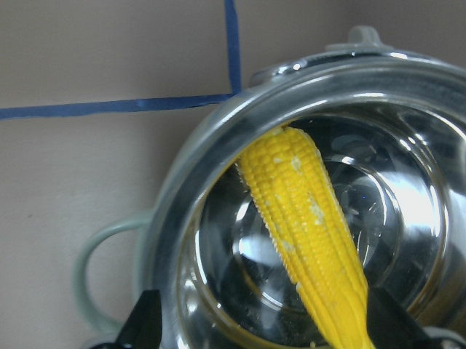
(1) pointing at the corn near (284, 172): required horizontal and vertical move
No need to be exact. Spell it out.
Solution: two centimetres to the right and five centimetres up
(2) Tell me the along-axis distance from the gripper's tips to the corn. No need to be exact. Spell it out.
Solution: seven centimetres
